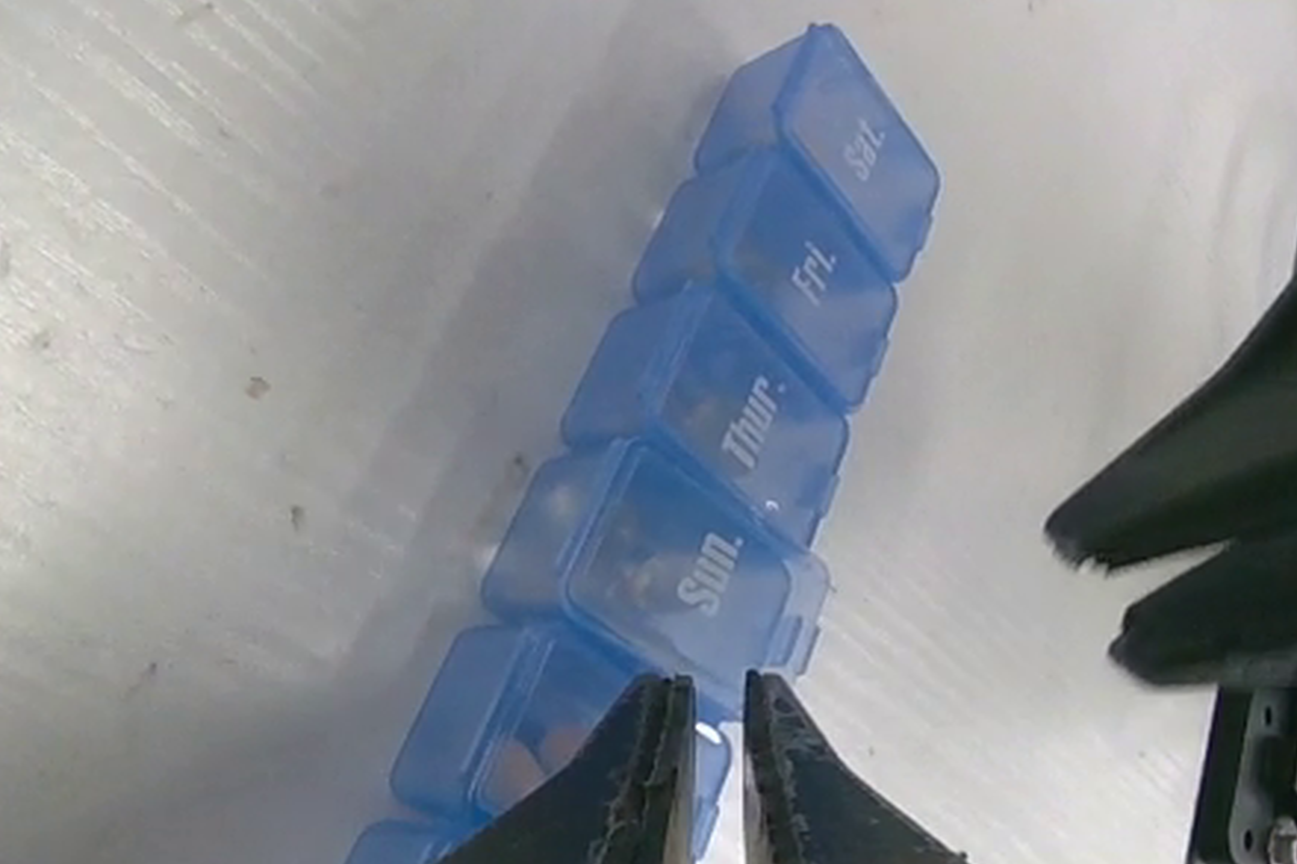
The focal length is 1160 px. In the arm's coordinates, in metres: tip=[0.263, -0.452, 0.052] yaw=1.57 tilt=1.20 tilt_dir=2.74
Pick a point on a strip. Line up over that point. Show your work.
Strip: pixel (717, 384)
Spot straight below the gripper: (563, 701)
Error right in the image ~ 0.007 m
Error up in the image ~ 0.045 m
Image right, in the arm's axes = (cos(yaw), sin(yaw)) = (cos(1.57), sin(1.57)) = (0.001, 1.000)
Image up, in the arm's axes = (-sin(yaw), cos(yaw)) = (-1.000, 0.001)
Move = error right * image right + error up * image up = 0.007 * (0.001, 1.000) + 0.045 * (-1.000, 0.001) = (-0.045, 0.007) m
Target = tip + move = (0.263, -0.452) + (-0.045, 0.007) = (0.218, -0.445) m
Distance to move = sqrt((-0.045)**2 + 0.007**2) = 0.046 m
Already lined up (within 0.02 m)? 0.046 >= 0.02, so no
